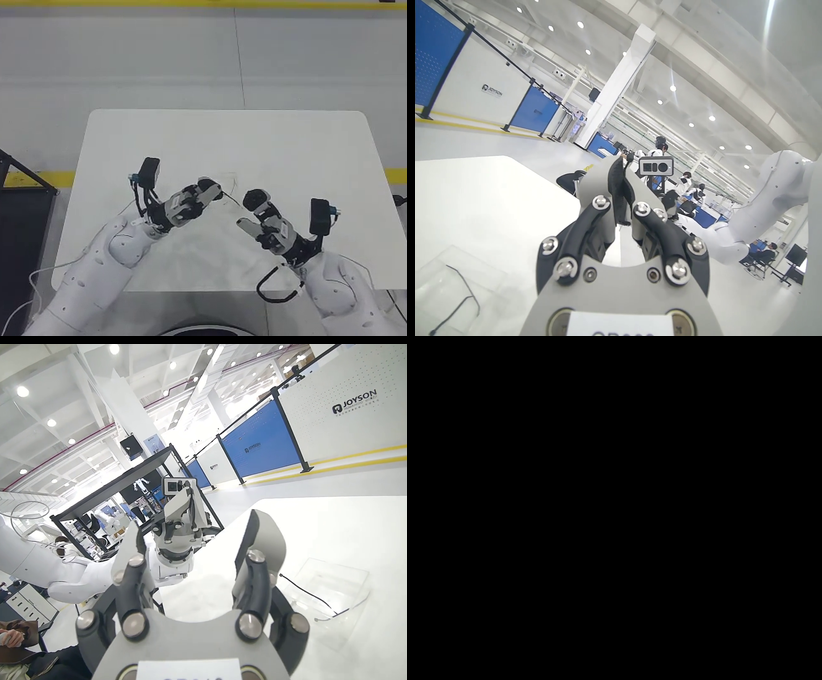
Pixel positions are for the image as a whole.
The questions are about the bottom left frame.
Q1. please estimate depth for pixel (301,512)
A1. 0.51 m

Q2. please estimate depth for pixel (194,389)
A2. 4.78 m

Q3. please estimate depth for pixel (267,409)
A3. 2.16 m

